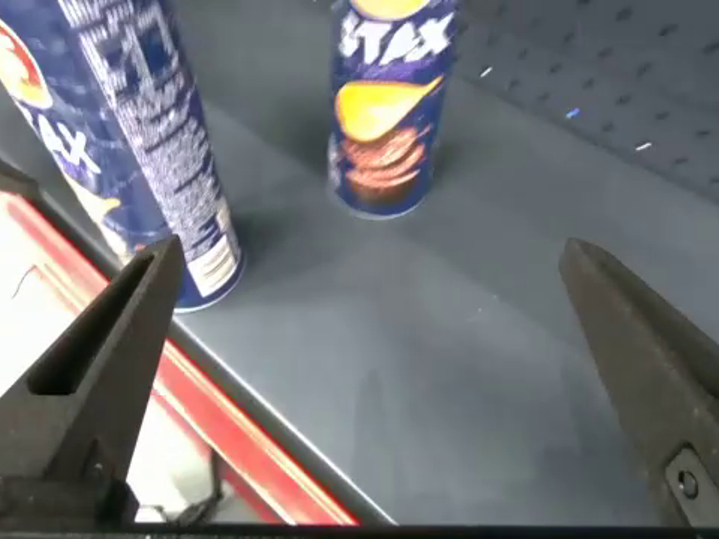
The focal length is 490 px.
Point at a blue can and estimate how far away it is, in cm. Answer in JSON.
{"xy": [89, 62], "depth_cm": 13.9}
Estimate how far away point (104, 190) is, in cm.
18.2
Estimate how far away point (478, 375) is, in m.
0.255
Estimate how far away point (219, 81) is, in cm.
39.3
